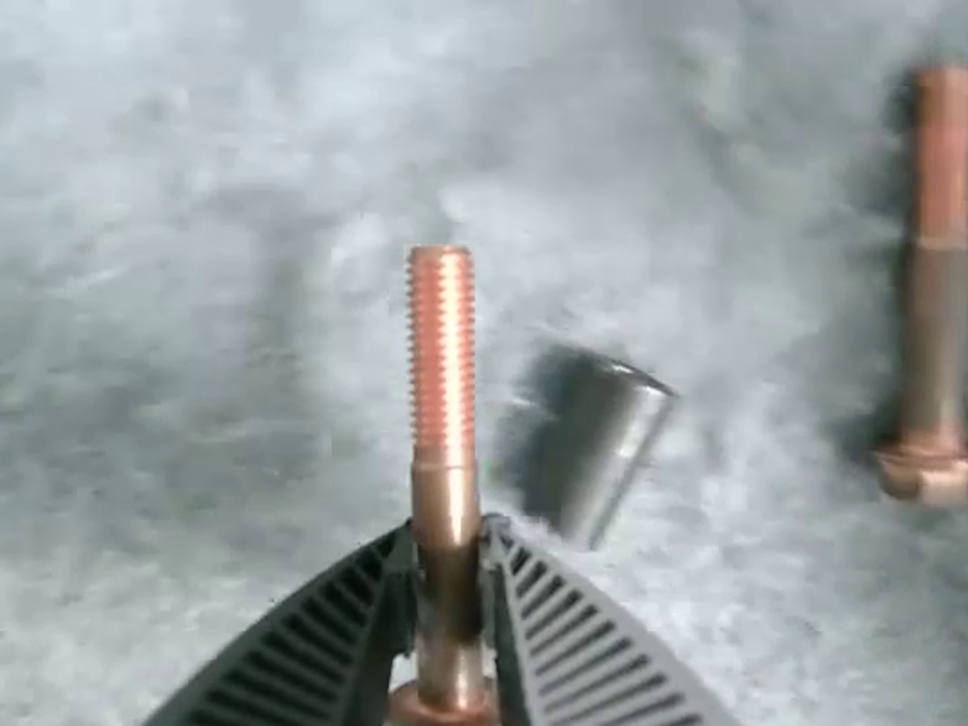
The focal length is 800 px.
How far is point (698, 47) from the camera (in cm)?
13.6
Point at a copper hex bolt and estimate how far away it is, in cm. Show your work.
Pixel: (931, 466)
Edge pixels: (918, 77), (934, 507)
Apparent span = sqrt((934 - 918)^2 + (507 - 77)^2) = 430 px
Real span ≈ 7.4 cm
Depth = focal length * real span / apparent span = 800 * 7.4 / 430 = 13.8 cm
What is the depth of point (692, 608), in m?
0.167
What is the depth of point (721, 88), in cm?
13.8
